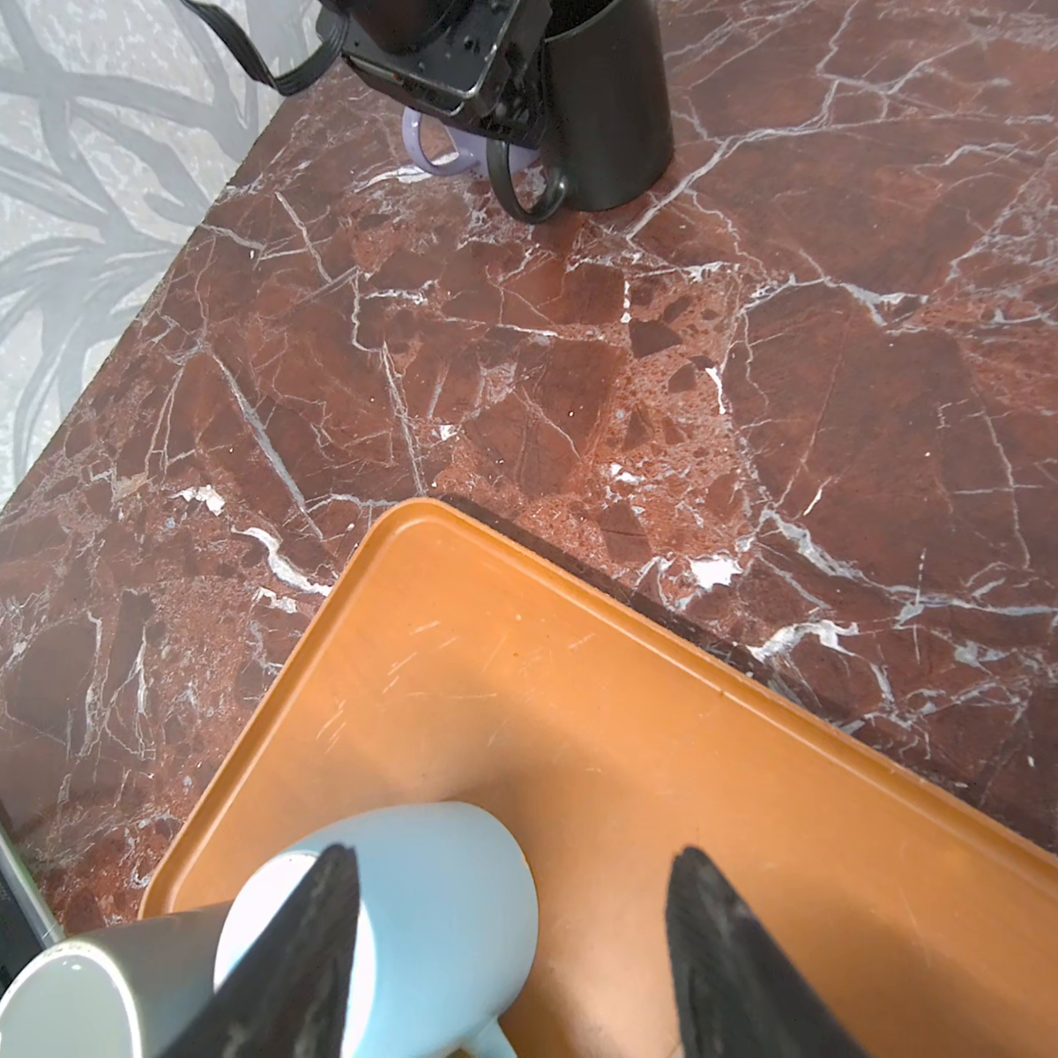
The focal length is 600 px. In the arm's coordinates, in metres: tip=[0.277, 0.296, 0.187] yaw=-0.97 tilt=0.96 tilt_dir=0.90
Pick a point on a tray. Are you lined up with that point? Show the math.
Tray: pixel (687, 733)
Where the gripper would land if lowered vertically: (665, 842)
Offset right in the image ≈ 0.014 m
Offset up in the image ≈ 0.039 m
Image right, in the arm's axes = (cos(yaw), sin(yaw)) = (cos(-0.97), sin(-0.97)) = (0.565, -0.825)
Image up, in the arm's axes = (-sin(yaw), cos(yaw)) = (0.825, 0.565)
Move = offset right · image right + offset up · image up = 0.014 · (0.565, -0.825) + 0.039 · (0.825, 0.565) = (0.040, 0.010) m
New position = tip + move = (0.277, 0.296) + (0.040, 0.010) = (0.317, 0.306) m
Distance to move = √(0.040² + 0.010²) = 0.041 m
Lined up (within 0.02 m)? 0.041 ≥ 0.02, so no
